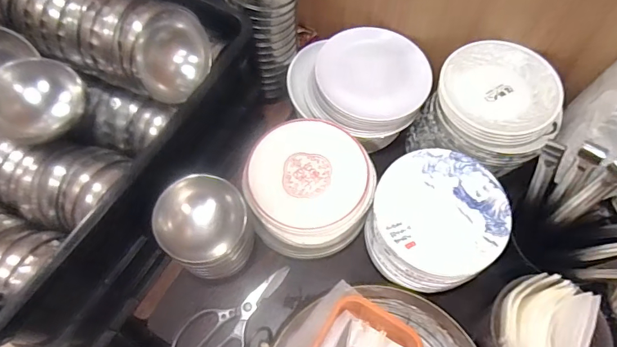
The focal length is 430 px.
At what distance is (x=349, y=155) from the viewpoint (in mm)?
637

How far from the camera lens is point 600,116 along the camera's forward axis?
1.666 feet

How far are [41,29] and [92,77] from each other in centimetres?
7.5

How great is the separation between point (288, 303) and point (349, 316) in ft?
0.326

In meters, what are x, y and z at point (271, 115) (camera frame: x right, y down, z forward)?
(-0.070, -0.108, 0.799)

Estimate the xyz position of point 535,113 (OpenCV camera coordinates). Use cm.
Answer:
(31.5, -8.3, 59.4)

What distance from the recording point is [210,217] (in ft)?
1.875

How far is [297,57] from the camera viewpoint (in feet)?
2.389

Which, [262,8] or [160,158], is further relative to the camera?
[262,8]

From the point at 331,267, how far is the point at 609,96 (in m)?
0.436

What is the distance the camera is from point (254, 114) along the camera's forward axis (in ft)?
2.383

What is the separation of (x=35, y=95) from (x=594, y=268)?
716mm

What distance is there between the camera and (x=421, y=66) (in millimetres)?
691

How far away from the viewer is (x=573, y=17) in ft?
1.842

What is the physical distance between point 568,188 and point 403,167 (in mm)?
202

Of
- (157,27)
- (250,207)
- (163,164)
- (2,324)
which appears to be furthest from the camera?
(250,207)

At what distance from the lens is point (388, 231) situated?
555 millimetres

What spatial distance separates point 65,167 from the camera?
51.1 centimetres

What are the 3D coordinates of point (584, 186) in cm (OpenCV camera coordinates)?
(31.7, 1.5, 49.1)

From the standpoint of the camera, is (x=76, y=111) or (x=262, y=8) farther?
(x=262, y=8)

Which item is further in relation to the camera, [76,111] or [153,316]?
[153,316]

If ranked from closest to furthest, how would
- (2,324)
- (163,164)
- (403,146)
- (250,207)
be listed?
(2,324) → (163,164) → (250,207) → (403,146)

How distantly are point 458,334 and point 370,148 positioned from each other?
1.065ft
